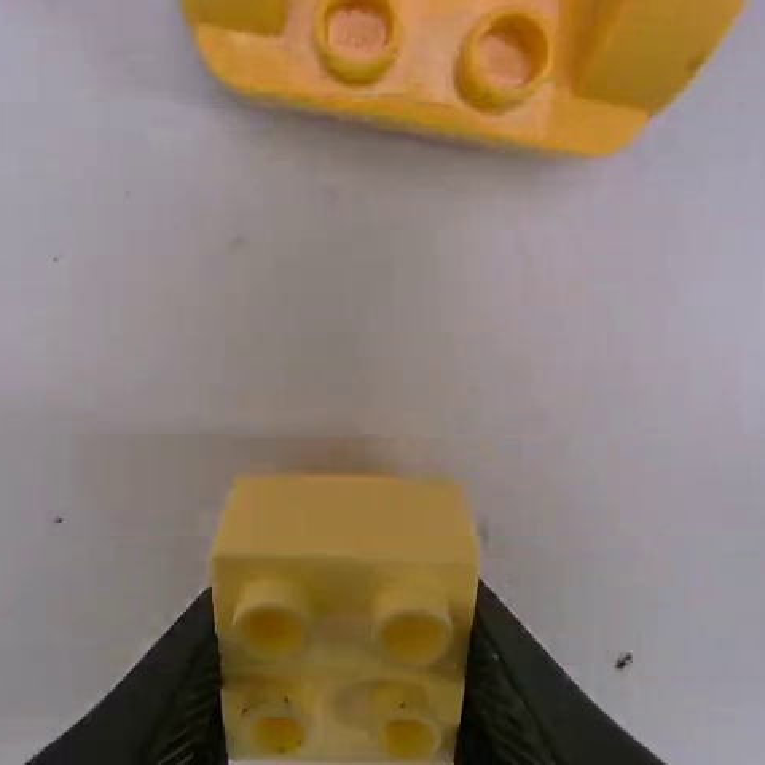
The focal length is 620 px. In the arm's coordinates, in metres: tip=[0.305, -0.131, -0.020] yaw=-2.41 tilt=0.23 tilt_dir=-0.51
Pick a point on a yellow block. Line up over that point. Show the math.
Yellow block: pixel (343, 542)
Where the gripper would land: (343, 614)
Error right in the picture ≈ 0.001 m
Error up in the picture ≈ 0.019 m
Picture right, in the arm's axes = (cos(yaw), sin(yaw)) = (cos(-2.41), sin(-2.41)) = (-0.744, -0.668)
Picture up, in the arm's axes = (-sin(yaw), cos(yaw)) = (0.668, -0.744)
Move = error right * picture right + error up * picture up = 0.001 * (-0.744, -0.668) + 0.019 * (0.668, -0.744) = (0.012, -0.015) m
Goal = tip + move = (0.305, -0.131) + (0.012, -0.015) = (0.317, -0.146) m
Length of the move = sqrt(0.012^2 + (-0.015)^2) = 0.019 m
Already lined up (within 0.02 m)? 0.019 < 0.02, so yes
